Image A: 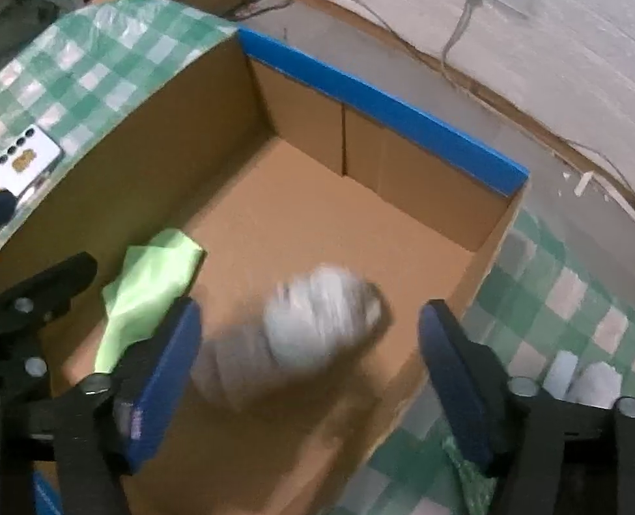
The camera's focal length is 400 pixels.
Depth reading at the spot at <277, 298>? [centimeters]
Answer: 23.5 centimeters
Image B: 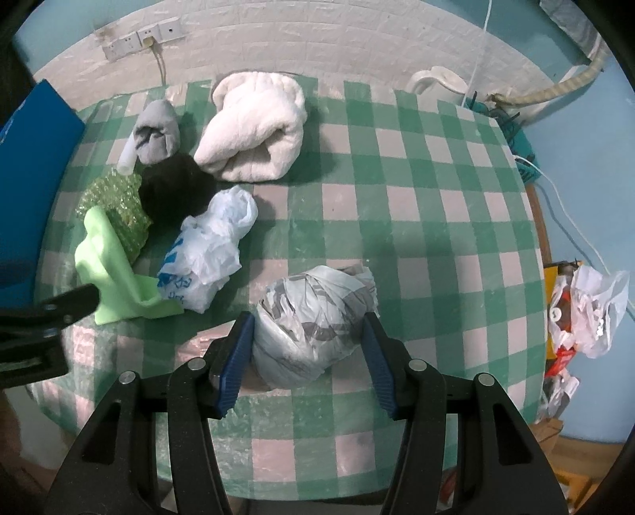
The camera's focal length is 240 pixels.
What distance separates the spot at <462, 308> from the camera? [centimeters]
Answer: 18.2 centimeters
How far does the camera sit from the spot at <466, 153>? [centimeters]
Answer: 22.0 centimeters
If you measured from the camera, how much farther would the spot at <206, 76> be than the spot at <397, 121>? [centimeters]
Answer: 40.7 centimeters
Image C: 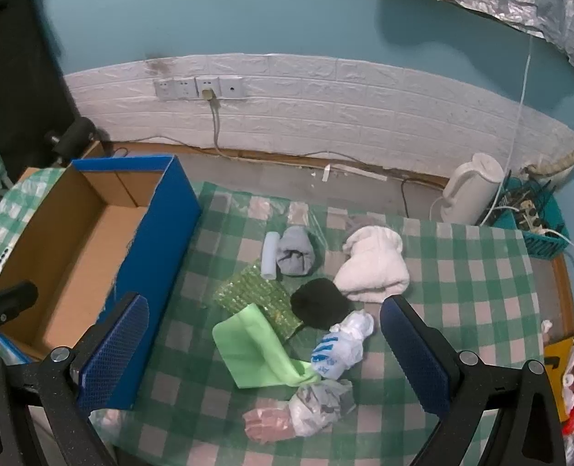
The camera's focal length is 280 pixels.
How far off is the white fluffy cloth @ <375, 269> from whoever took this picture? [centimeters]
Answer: 31.3 centimeters
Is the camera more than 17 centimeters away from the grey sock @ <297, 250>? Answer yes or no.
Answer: yes
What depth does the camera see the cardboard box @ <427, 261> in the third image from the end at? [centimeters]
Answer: 29.2 centimeters
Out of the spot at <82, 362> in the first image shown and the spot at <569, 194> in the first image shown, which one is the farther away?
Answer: the spot at <569, 194> in the first image shown
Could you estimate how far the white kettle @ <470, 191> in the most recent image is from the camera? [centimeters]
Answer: 71.5 centimeters
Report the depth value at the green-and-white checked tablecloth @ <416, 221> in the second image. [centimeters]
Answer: 20.4 centimeters
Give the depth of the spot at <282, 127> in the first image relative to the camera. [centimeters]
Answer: 32.2 centimeters
